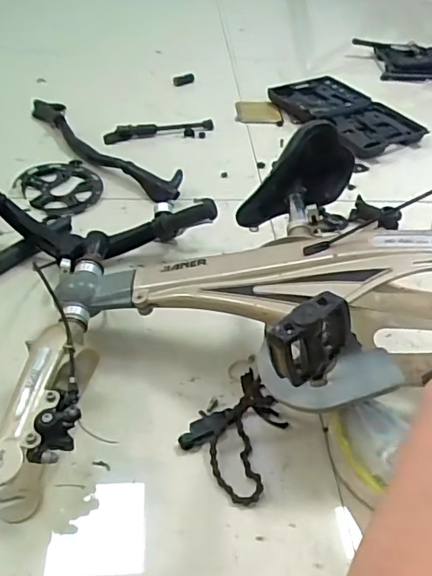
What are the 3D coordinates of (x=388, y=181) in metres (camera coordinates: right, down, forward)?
(0.421, -0.260, 1.261)

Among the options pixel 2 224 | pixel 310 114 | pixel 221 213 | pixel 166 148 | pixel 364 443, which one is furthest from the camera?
pixel 310 114

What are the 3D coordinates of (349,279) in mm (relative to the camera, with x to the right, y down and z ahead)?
(157, -10, 614)

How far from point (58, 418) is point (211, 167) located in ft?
2.423

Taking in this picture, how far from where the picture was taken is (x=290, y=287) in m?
0.652

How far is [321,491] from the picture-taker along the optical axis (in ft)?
2.116

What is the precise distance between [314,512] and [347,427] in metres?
0.106

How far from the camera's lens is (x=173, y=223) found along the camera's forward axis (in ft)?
2.865

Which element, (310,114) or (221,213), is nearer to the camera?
(221,213)

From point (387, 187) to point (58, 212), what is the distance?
759 millimetres

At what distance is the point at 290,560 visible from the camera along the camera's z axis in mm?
589

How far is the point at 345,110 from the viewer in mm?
1403

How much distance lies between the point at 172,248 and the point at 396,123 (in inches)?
30.39

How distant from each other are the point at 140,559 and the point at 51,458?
0.481ft

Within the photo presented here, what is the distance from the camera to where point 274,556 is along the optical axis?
592mm

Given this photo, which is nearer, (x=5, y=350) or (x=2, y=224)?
(x=5, y=350)

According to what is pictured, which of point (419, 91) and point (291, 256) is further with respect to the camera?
point (419, 91)

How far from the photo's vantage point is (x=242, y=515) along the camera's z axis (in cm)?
62.0

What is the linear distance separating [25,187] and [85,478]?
0.635 m

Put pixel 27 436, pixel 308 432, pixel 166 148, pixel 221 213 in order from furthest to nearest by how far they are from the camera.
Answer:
pixel 166 148 > pixel 221 213 > pixel 308 432 > pixel 27 436

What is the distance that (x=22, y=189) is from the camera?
1052 millimetres

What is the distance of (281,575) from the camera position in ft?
1.896

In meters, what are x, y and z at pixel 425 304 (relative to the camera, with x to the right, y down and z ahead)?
(0.273, 0.021, 0.679)
